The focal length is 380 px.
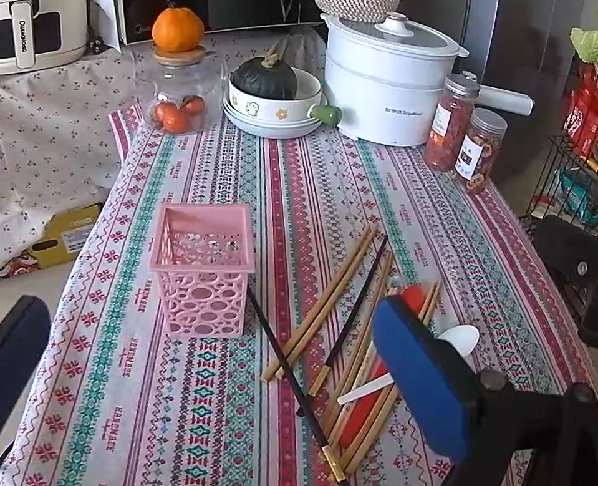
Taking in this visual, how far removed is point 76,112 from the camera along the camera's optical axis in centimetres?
59.2

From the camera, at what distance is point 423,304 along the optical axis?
38.4cm

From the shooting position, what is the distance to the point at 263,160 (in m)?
0.54

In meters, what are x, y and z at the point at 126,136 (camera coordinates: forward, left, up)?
(0.637, 0.316, 0.196)

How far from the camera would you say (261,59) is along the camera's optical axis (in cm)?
55.2

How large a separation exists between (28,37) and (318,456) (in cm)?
66.6

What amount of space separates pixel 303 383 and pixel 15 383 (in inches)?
10.59

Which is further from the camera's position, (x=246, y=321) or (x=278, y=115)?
(x=278, y=115)

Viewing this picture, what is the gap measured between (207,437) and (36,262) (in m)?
0.64

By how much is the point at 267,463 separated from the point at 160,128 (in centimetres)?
50.4

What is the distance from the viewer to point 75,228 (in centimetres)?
67.7

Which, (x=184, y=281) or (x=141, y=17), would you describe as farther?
(x=141, y=17)

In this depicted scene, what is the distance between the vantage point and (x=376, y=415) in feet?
0.97

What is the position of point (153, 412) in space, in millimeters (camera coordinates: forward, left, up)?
(271, 108, -139)

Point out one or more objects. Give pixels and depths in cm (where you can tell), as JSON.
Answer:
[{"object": "white spoon", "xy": [458, 341]}, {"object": "pink lattice utensil basket", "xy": [205, 272], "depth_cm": 26.6}]

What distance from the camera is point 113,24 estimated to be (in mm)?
544

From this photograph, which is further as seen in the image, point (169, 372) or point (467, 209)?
point (467, 209)

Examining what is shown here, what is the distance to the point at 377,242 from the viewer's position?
456mm
